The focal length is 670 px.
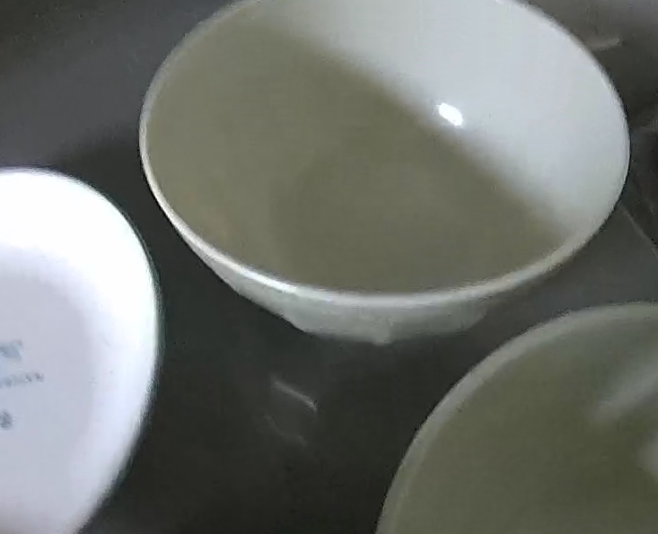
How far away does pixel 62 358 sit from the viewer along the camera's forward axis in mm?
234

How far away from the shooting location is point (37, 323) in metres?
0.24

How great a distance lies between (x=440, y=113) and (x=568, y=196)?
0.08m

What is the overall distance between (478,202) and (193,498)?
158 mm

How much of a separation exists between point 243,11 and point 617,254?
0.580ft

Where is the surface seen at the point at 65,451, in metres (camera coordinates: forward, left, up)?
(0.215, 0.094, -0.060)

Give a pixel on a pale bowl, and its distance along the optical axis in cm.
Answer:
[648, 485], 18.2 cm

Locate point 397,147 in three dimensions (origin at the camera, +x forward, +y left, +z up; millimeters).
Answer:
(280, -28, 51)

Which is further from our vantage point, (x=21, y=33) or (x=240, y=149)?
(x=21, y=33)

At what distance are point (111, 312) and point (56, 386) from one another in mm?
35

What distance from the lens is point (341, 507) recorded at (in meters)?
0.21

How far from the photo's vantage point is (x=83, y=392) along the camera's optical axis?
0.23 metres

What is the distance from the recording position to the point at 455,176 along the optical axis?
0.27 m

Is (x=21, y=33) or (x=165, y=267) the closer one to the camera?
(x=165, y=267)

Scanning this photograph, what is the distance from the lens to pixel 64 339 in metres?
0.24

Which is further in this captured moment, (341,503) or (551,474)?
(341,503)

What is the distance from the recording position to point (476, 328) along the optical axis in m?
0.24

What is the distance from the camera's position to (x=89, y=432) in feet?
0.71

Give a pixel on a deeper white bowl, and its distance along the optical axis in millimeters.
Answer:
[388, 154], 282 millimeters

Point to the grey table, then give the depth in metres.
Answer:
[261, 432], 0.226 metres
